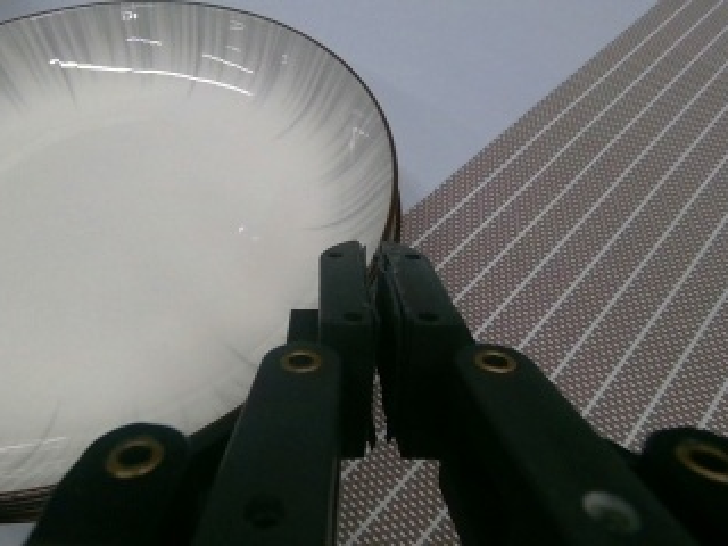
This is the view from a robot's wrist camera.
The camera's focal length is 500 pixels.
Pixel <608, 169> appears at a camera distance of 20.9cm.
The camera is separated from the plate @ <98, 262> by 16.8cm.
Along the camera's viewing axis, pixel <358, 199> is 16.8cm out.
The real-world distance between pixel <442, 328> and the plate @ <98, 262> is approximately 14.0cm.
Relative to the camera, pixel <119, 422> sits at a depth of 13.6cm.
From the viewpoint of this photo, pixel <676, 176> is 20.8cm away.
